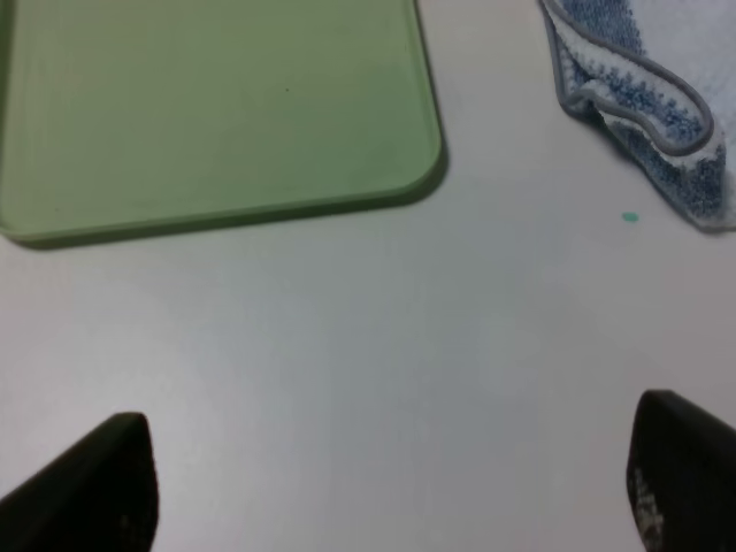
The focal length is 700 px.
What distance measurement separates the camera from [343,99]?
42.5 centimetres

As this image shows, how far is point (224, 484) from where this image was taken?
0.353 m

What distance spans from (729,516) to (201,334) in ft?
1.091

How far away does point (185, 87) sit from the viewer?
1.432 feet

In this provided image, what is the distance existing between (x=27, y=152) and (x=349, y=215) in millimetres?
199

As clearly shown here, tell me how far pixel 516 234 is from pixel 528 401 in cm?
9.4

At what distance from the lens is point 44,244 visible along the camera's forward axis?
407 mm

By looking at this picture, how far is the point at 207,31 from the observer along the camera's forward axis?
0.452 meters

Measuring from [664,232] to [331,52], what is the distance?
22.4cm

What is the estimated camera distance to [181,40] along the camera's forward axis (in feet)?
1.479

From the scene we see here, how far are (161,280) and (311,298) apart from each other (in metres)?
0.086

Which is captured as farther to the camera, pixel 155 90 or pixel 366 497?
pixel 155 90

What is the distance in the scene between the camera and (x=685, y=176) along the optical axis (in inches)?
13.91

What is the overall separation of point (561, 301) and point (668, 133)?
0.101 m

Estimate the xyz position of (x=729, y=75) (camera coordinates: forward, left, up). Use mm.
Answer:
(394, -202, 109)

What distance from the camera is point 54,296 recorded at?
0.395m

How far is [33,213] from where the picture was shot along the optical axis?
1.342 ft

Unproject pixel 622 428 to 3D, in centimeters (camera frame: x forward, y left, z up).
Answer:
(35.7, -13.0, -8.0)

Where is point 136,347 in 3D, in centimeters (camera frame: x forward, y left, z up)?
(38.3, 12.6, -4.2)
